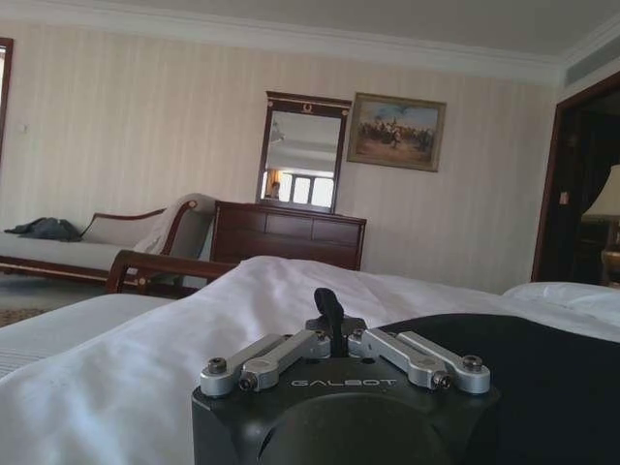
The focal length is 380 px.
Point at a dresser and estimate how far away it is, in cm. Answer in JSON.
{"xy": [248, 230], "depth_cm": 294.3}
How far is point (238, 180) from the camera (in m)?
3.41
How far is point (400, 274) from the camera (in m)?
3.41
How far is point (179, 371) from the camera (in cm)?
32.7
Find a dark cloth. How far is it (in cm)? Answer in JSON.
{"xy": [44, 228], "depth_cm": 306.9}
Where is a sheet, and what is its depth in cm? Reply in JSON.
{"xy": [107, 402], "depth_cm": 26.6}
